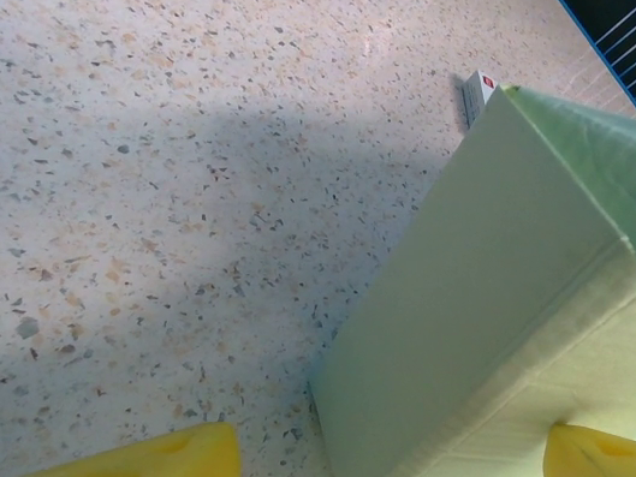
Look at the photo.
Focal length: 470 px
gripper to the tiny white tag at pixel column 477, row 93 move?? left right up down fwd back
Answer:
Move the gripper 5.2 centimeters to the right, 4.3 centimeters up and 24.2 centimeters forward.
